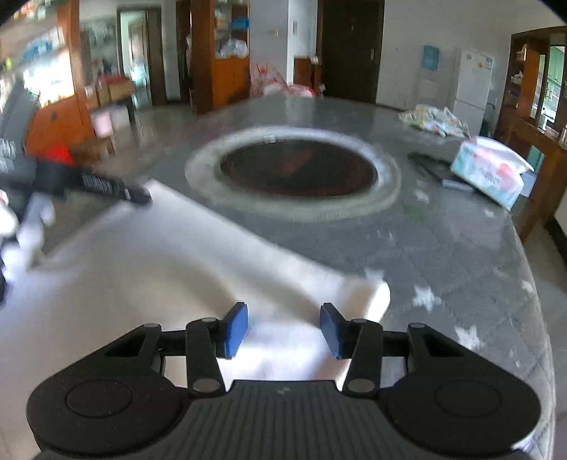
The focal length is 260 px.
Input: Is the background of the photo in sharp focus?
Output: No, the background appears soft and somewhat blurred.
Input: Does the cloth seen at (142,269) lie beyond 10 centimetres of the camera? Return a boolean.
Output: True
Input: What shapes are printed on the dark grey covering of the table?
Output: Light-coloured stars
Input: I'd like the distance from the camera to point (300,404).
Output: I'd say 4.9 centimetres.
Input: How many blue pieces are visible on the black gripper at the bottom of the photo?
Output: Two blue pieces are visible on the gripper.
